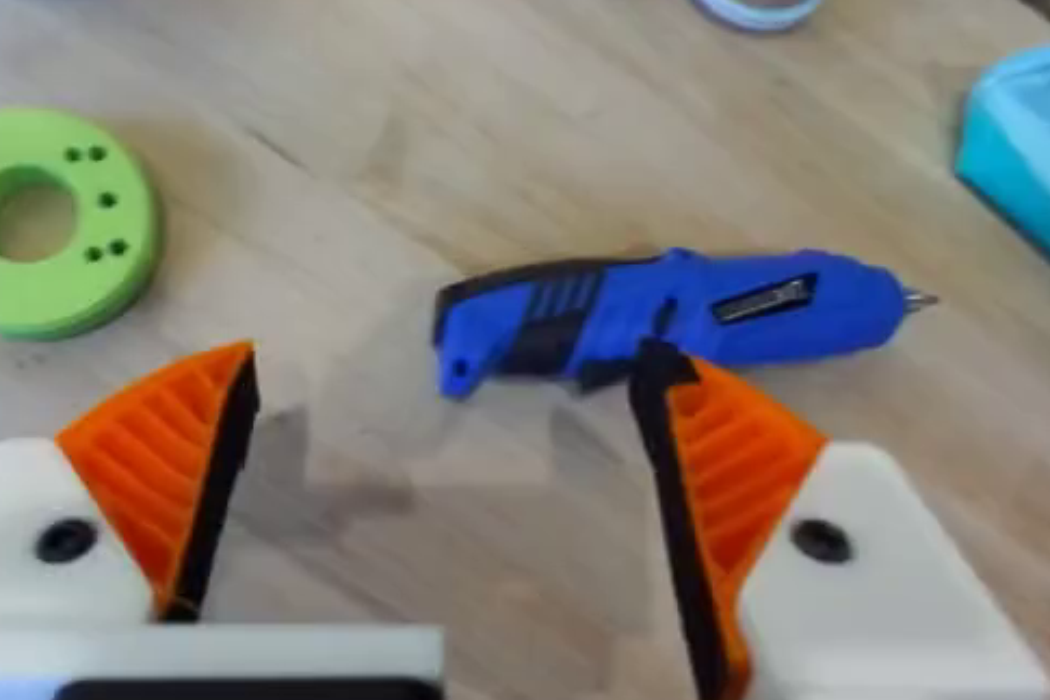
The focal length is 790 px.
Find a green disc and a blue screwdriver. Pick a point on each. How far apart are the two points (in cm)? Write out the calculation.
Green disc: pixel (7, 150), depth ≈ 29.5 cm
Blue screwdriver: pixel (555, 319), depth ≈ 30.3 cm
Gap in the image plane ≈ 21.4 cm
Depth gap = 30.3 - 29.5 = 0.8 cm
Distance = sqrt(gap in the image plane^2 + depth gap^2) = sqrt(21.4^2 + 0.8^2) = 21.4 cm
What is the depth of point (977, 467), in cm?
36.2
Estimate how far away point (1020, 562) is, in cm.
35.6
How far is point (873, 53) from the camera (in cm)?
40.4
